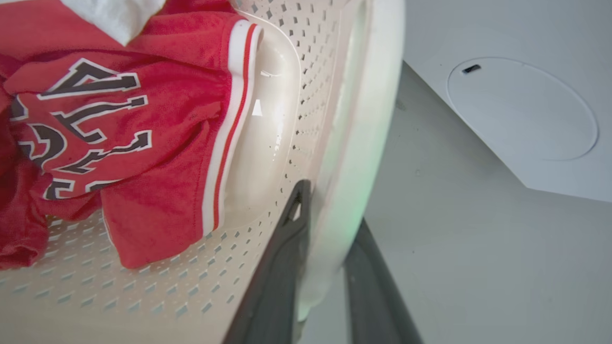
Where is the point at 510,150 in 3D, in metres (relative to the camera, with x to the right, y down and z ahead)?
(0.191, -0.021, 0.234)

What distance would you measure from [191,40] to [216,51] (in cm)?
1.8

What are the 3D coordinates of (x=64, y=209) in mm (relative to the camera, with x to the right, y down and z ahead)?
(-180, 28, 196)

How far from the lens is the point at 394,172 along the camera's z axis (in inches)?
11.31

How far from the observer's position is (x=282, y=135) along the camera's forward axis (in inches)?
8.90

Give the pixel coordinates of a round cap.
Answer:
[521,110]

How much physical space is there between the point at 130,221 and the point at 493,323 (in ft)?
1.284

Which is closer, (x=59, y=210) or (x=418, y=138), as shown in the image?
(x=59, y=210)

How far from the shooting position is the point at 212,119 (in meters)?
0.202

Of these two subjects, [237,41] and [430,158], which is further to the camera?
[430,158]

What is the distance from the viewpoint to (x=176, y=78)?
0.196 metres

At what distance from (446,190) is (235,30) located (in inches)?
10.56

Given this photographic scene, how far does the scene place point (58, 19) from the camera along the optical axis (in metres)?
0.165

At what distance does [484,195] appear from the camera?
0.295 metres

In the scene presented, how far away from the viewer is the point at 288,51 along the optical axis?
0.216 metres

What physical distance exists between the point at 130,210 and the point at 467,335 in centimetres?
37.1

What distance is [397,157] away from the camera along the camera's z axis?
0.941ft
